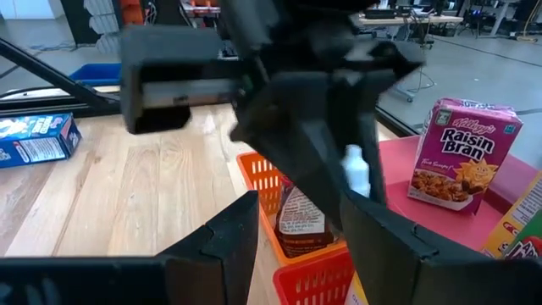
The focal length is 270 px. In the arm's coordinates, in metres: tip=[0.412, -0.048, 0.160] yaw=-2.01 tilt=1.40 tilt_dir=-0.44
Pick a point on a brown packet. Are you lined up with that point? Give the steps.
Brown packet: at (303, 230)
Where the gripper would land if lowered straight down: below the image
Gap right in the image ≈ 0.015 m
Gap up in the image ≈ 0.080 m
Image right, in the arm's axes = (cos(yaw), sin(yaw)) = (cos(-2.01), sin(-2.01)) = (-0.425, -0.905)
Image up, in the arm's axes = (-sin(yaw), cos(yaw)) = (0.905, -0.425)
Move = gap right × image right + gap up × image up = 0.015 × (-0.425, -0.905) + 0.080 × (0.905, -0.425) = (0.066, -0.048) m
Target = tip + move = (0.412, -0.048) + (0.066, -0.048) = (0.478, -0.096) m
Distance to move = √(0.066² + (-0.048)²) = 0.082 m
Lined up (within 0.02 m)? 0.082 ≥ 0.02, so no
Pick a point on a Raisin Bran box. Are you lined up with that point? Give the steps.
Raisin Bran box: at (471, 128)
Where the gripper would land if lowered straight down: below the image
Gap right in the image ≈ 0.189 m
Gap up in the image ≈ 0.164 m
Image right, in the arm's axes = (cos(yaw), sin(yaw)) = (cos(-2.01), sin(-2.01)) = (-0.425, -0.905)
Image up, in the arm's axes = (-sin(yaw), cos(yaw)) = (0.905, -0.425)
Move = gap right × image right + gap up × image up = 0.189 × (-0.425, -0.905) + 0.164 × (0.905, -0.425) = (0.068, -0.241) m
Target = tip + move = (0.412, -0.048) + (0.068, -0.241) = (0.480, -0.289) m
Distance to move = √(0.068² + (-0.241)²) = 0.250 m
Lined up (within 0.02 m)? 0.250 ≥ 0.02, so no
